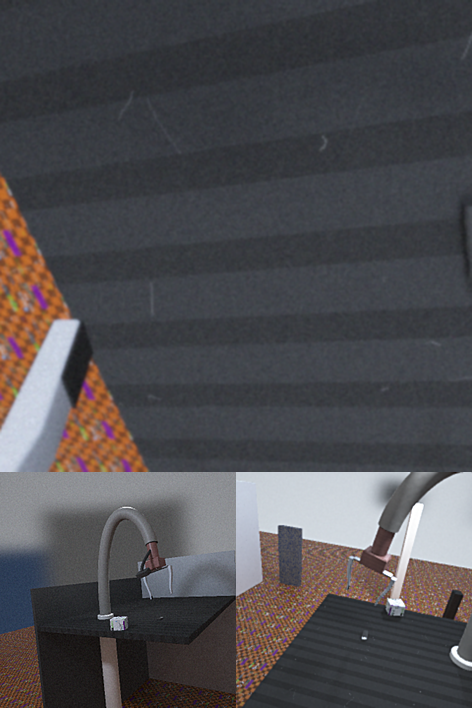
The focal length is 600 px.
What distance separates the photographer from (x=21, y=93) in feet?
0.855

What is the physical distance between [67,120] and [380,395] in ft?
0.648

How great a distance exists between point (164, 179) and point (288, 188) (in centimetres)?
5.6

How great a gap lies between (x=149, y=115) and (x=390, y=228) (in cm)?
11.0

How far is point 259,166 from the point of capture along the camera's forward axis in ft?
0.811

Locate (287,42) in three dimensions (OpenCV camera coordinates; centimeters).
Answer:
(1.9, -7.1, 21.8)

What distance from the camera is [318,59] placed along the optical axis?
218mm

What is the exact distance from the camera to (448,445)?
0.986 feet

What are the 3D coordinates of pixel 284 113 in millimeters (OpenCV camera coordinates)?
(19, -48, 232)

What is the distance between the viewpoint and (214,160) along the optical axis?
0.251m

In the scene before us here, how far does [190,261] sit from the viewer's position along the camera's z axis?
0.283m

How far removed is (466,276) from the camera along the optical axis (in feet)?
0.811

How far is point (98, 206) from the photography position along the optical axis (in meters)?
0.281

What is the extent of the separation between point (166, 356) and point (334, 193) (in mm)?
137

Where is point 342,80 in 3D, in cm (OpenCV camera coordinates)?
(3.9, -5.8, 21.9)

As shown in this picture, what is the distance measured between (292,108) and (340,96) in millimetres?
20

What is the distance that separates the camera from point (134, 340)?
32.2 centimetres
